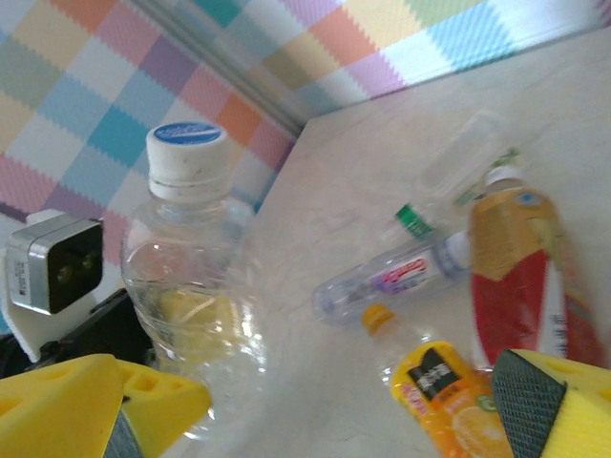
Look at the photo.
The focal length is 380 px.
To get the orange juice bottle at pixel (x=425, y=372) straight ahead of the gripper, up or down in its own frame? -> Down.
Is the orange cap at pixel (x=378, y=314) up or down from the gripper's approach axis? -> Down.
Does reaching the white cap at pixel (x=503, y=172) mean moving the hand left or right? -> Right.
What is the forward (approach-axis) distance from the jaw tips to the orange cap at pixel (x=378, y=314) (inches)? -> 8.4 in.
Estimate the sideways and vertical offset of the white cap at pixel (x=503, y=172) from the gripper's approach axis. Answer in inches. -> Right 6.9 in / down 1.0 in.
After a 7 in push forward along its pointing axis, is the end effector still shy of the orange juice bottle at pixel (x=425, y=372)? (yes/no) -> No.
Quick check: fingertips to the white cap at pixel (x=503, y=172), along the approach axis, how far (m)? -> 0.248 m.
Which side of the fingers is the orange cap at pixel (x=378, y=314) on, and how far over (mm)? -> Right 70 mm.
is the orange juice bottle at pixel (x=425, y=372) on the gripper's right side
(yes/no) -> Yes.
